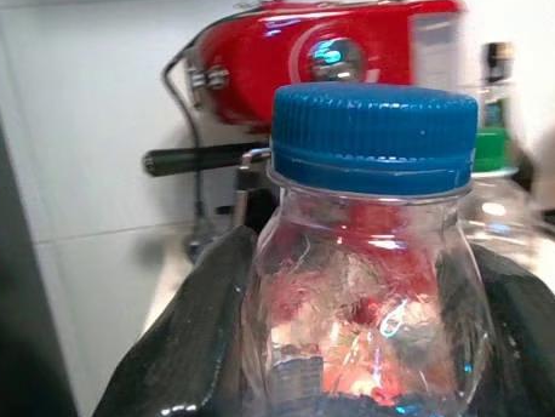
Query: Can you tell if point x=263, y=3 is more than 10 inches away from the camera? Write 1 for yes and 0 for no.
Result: 1
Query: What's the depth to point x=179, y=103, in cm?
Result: 57.8 centimetres
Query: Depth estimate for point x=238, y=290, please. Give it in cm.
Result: 7.8 centimetres
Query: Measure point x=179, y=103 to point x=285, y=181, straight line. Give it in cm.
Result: 52.3 centimetres
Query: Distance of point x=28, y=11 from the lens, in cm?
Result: 56.0 centimetres
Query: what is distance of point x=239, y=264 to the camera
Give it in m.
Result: 0.085 metres
